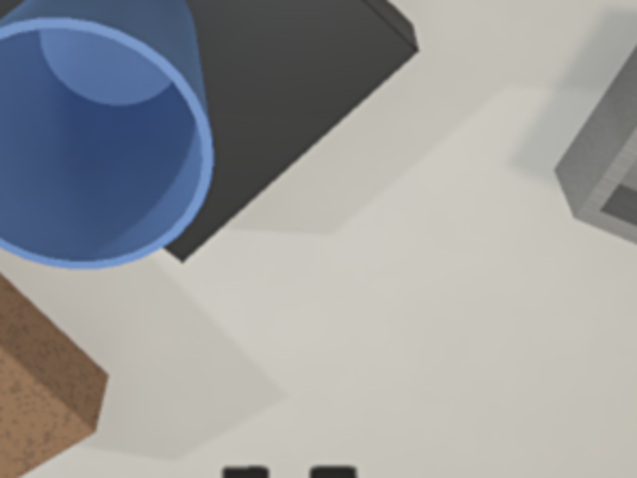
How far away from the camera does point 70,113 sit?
38.6 cm

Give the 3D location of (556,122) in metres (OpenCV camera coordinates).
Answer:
(0.098, -0.048, 0.442)

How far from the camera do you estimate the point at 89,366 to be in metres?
0.502

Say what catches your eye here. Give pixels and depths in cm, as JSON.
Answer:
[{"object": "cup", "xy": [78, 122], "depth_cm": 38.6}]

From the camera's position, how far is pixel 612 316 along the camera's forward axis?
499 mm

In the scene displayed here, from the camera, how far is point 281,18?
0.384 m

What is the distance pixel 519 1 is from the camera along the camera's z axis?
41.3 cm

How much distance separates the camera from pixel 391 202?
46.3 cm

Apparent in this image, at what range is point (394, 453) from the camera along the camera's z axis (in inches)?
21.41

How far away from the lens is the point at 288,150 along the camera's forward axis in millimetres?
415
